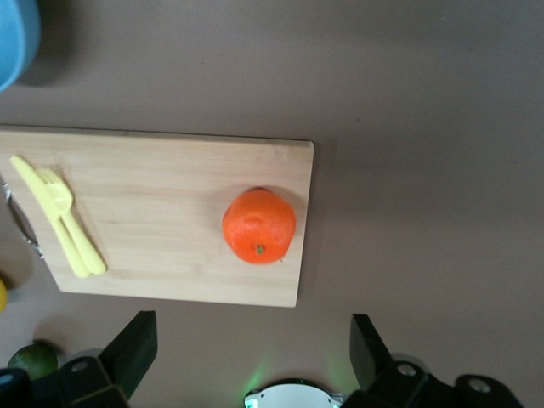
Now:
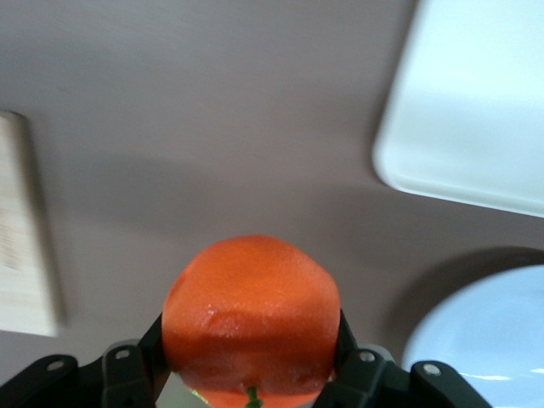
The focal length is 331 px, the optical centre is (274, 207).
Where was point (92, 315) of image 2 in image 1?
[326, 290]
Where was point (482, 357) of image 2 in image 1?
out of view
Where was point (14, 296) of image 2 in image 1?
[274, 281]
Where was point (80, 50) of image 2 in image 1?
[385, 88]
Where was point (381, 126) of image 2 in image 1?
out of view
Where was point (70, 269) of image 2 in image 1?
[320, 257]
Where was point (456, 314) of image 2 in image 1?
out of view
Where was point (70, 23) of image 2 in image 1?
[384, 67]
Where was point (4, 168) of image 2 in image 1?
[301, 188]
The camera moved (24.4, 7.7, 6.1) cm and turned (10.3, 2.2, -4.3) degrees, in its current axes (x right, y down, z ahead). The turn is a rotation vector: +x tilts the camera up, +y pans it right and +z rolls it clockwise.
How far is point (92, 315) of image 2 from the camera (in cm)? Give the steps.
Match in image 1: (326, 290)
Lens distortion: small
Corrected for the turn = (326, 290) rotated by (-10.3, -2.2, 4.3) degrees = (307, 360)
Parallax in x = 307 − 92 = 215 px
Pixels from centre = 307 − 274 = 33 px
Depth = (focal length × move right − pixels from centre × move ahead) / parallax = (331 × 24.4 − 33 × 6.1) / 215 = (8076.4 − 201.3) / 215 = 7875.1 / 215 = 36.6 cm
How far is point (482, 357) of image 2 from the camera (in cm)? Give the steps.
Match in image 1: out of view, so can't triangulate
Depth by eye ≈ 35.1 cm
